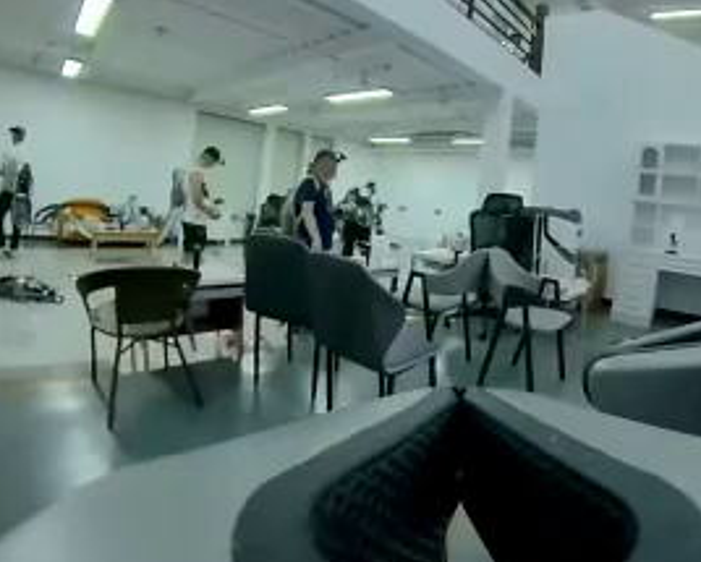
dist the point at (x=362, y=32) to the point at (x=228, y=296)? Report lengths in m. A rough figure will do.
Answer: distance from the point at (x=362, y=32) to the point at (x=228, y=296) is roughly 2.83 m
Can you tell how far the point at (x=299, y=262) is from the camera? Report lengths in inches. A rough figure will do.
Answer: In this image, the depth of the point at (x=299, y=262) is roughly 73 in.
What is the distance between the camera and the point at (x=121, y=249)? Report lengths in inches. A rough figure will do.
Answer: The distance from the camera to the point at (x=121, y=249) is 242 in.
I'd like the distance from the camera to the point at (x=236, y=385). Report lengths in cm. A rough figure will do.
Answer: The distance between the lens and the point at (x=236, y=385) is 227 cm.
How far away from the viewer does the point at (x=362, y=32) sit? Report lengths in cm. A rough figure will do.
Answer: The camera is separated from the point at (x=362, y=32) by 349 cm.
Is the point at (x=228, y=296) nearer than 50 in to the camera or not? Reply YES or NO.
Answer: NO
